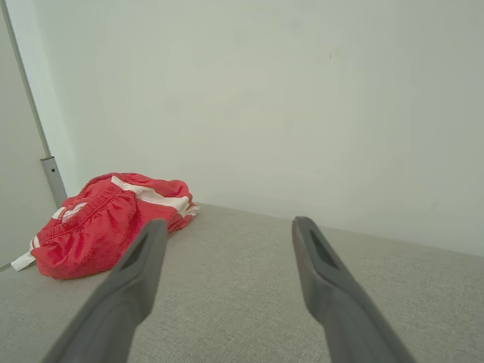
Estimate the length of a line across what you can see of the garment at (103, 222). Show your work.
True size ≈ 26.2 cm
Edges: (19, 270), (178, 180)
Size in pixels = √((178 − 19)² + (270 − 180)²) = 183 px
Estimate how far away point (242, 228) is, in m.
0.47
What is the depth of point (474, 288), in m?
0.30
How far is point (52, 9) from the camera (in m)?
0.92
